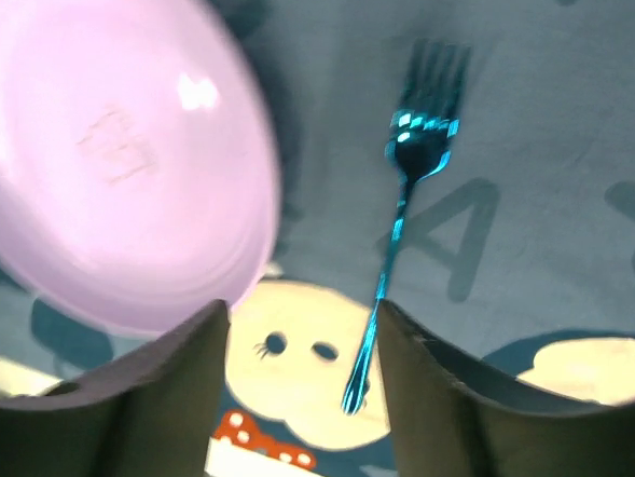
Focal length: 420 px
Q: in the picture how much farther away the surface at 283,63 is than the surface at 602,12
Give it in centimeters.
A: The gap is 3.5 centimeters.
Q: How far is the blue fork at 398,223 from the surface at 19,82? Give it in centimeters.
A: Roughly 20.2 centimeters in a straight line.
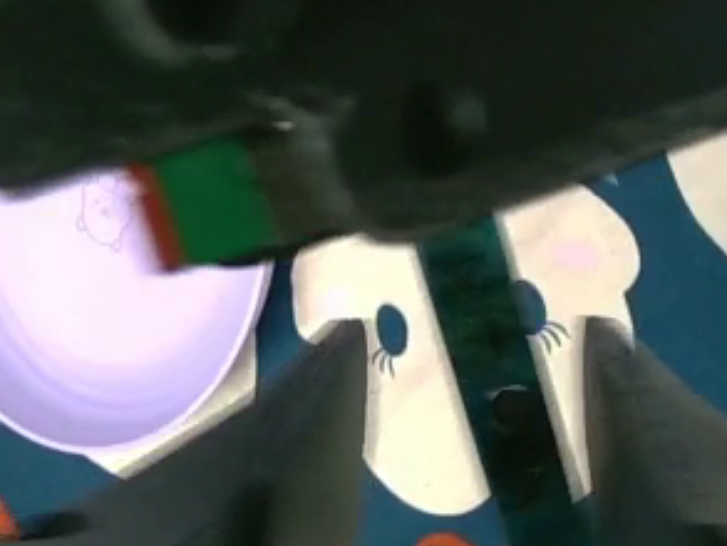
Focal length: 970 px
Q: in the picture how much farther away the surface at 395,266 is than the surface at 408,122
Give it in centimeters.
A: The gap is 31.3 centimeters.
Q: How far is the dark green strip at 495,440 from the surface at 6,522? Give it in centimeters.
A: Roughly 40.3 centimeters in a straight line.
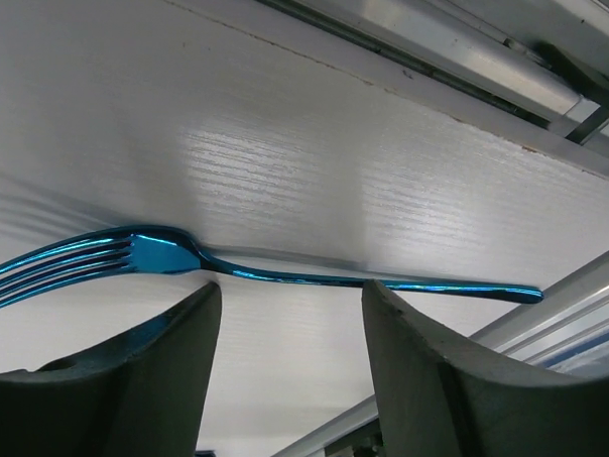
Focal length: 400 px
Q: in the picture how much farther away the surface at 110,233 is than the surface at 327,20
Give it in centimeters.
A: The gap is 2.0 centimeters.
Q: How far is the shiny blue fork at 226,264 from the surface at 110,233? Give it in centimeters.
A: Roughly 3.6 centimeters in a straight line.
